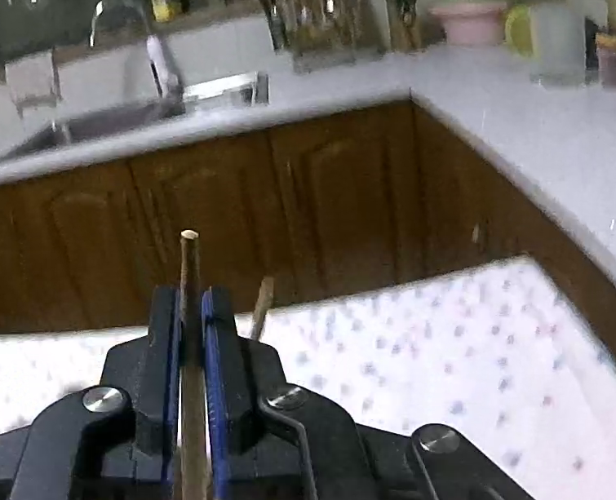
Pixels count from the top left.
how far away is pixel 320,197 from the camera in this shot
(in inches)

Close to 48.8 in.

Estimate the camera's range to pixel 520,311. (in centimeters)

The camera is 46.3 cm from pixel 520,311.

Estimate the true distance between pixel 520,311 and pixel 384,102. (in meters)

Best guess: 0.786 m.

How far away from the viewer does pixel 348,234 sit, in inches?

It's about 51.0 in away.

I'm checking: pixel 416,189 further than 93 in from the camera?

Nope

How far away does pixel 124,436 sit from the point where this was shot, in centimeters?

Maybe 7.5 cm.

